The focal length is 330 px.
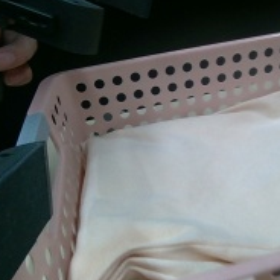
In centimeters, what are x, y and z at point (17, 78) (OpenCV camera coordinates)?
(-8.9, -4.6, 25.3)

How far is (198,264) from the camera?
0.617ft

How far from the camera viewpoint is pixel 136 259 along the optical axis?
7.63 inches

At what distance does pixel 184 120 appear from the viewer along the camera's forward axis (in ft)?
0.999

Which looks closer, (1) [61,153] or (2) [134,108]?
(1) [61,153]

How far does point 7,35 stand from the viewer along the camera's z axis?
22.8 cm

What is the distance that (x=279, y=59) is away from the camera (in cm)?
28.7

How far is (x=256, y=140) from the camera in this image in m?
0.280

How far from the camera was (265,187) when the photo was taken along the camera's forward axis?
23.1 cm

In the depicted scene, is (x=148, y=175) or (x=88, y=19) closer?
(x=88, y=19)

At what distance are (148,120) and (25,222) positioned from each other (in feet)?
0.745

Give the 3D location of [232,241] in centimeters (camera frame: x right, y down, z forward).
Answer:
(5.5, 6.0, 19.3)

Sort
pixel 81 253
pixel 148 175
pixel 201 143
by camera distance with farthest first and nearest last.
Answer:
1. pixel 201 143
2. pixel 148 175
3. pixel 81 253

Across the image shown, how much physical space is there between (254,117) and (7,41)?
8.42 inches

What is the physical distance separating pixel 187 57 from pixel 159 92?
0.134 ft

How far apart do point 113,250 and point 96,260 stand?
1.1cm

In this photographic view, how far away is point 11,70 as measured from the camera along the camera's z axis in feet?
0.817

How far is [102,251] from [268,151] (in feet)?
0.504

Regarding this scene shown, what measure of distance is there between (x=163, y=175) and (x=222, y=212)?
5.8 cm

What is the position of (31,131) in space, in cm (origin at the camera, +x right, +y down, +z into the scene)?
(-6.3, -0.5, 20.3)

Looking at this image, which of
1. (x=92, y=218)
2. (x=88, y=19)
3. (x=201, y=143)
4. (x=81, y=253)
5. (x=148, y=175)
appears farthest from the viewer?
(x=201, y=143)

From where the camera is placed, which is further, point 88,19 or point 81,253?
point 81,253

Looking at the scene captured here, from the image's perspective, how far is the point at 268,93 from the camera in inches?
11.93
